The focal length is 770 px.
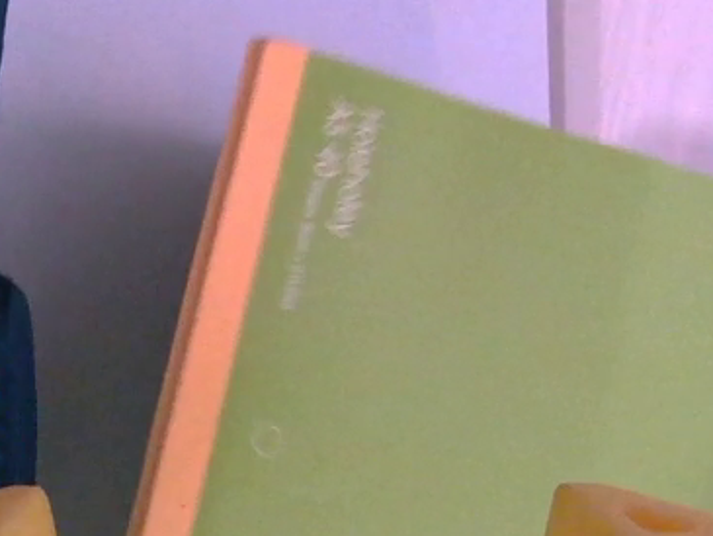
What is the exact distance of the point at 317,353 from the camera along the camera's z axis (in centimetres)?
15.5

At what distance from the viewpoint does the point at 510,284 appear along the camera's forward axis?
170 millimetres

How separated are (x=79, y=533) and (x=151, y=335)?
0.067 meters

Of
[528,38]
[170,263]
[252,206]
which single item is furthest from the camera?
[528,38]

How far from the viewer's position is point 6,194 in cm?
20.8

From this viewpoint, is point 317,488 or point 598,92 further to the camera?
point 598,92

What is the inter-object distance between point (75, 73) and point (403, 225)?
12.3cm

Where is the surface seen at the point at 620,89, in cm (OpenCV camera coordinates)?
(19.0, -13.0, 56.9)

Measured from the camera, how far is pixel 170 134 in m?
0.257

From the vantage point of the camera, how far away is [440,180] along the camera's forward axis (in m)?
0.161

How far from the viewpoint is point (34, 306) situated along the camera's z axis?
0.724 ft

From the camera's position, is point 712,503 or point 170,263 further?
point 170,263

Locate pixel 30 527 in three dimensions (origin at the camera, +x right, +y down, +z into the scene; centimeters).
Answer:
(-3.7, 2.9, 8.5)

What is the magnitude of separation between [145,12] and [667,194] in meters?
0.165

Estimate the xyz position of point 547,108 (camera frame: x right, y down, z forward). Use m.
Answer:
(0.131, -0.110, 0.536)

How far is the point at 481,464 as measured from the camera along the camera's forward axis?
6.78 inches

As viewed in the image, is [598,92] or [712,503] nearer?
[712,503]

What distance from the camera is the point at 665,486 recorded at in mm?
192

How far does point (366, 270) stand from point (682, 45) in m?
0.466

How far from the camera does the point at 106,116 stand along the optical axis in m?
0.233

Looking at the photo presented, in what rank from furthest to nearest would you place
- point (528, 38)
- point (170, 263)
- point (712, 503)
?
point (528, 38) → point (170, 263) → point (712, 503)

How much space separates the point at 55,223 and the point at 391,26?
0.202 metres

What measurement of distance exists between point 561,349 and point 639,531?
0.098 m
